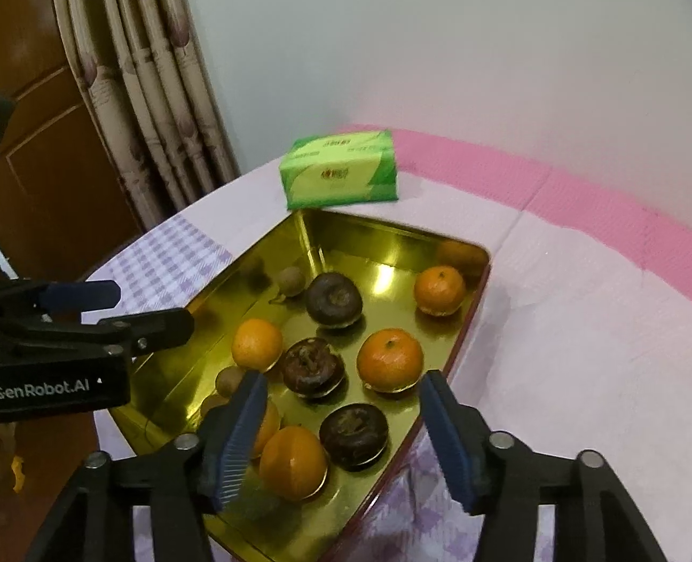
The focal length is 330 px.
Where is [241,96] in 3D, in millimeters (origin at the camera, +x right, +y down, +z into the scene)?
(-318, -571, 861)

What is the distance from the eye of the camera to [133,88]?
74.7 centimetres

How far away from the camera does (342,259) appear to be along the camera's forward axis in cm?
30.1

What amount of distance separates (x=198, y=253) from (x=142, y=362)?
0.626 feet

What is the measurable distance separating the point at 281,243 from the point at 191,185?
0.985 metres

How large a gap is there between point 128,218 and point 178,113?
0.412 metres

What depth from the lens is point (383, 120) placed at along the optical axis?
0.576 meters

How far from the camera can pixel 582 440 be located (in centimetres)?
14.5

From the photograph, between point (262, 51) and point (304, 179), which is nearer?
point (304, 179)

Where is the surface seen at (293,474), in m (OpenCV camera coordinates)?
(-0.026, 0.096, 0.141)

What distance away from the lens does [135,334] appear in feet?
0.367

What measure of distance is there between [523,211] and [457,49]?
275mm

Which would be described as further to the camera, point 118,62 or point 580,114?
point 118,62

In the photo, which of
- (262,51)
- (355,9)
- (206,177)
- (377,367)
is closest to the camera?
(377,367)

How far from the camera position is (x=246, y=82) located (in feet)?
2.615

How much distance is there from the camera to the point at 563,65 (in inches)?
11.19

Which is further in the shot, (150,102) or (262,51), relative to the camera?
(150,102)

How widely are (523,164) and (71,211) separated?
1297 millimetres

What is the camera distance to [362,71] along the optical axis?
53.0 cm

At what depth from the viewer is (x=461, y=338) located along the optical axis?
0.166 meters

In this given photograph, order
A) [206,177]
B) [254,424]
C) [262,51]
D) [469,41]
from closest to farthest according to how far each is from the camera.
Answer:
1. [254,424]
2. [469,41]
3. [262,51]
4. [206,177]

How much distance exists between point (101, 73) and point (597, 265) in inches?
49.53

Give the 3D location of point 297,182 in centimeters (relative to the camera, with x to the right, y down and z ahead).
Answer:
(-5.5, -11.3, 36.2)
